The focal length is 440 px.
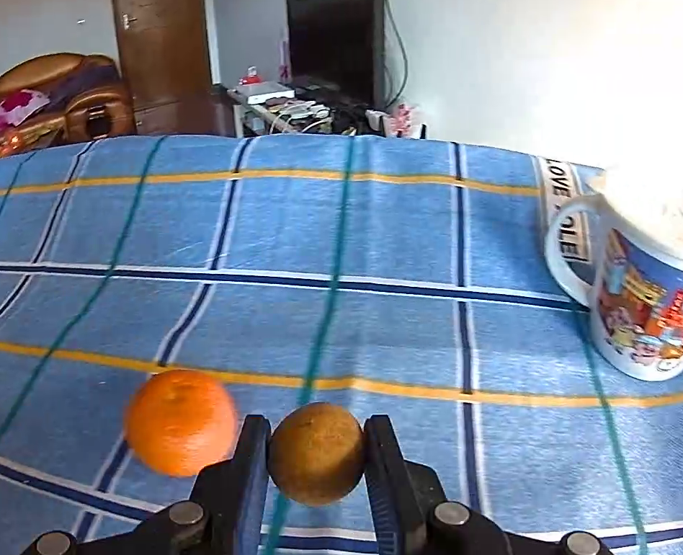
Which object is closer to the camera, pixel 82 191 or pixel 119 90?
pixel 82 191

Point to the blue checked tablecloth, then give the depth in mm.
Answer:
[380,251], 276 mm

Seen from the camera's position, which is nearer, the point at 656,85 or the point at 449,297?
the point at 449,297

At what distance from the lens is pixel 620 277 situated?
191 mm

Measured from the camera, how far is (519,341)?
0.232 metres

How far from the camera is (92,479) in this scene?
157 mm

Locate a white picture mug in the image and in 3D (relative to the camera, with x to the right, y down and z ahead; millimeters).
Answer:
(650,280), at (146, -2, 171)

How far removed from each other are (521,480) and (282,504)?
10.0 cm

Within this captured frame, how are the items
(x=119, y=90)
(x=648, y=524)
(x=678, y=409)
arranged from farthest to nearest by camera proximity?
(x=119, y=90) → (x=678, y=409) → (x=648, y=524)

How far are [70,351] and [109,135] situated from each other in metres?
3.198

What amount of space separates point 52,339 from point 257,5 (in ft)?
10.151

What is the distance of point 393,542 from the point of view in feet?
0.233

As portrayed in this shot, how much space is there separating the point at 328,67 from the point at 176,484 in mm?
1750

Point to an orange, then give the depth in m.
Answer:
(180, 422), 0.153 m

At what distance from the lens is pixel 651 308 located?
178mm

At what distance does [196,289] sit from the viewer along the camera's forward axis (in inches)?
10.40

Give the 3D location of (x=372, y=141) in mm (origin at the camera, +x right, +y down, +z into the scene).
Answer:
(24, -99, 313)

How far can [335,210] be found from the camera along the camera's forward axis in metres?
0.288

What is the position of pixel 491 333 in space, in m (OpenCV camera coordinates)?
(0.085, 0.030, 0.238)

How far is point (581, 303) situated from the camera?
24.5cm
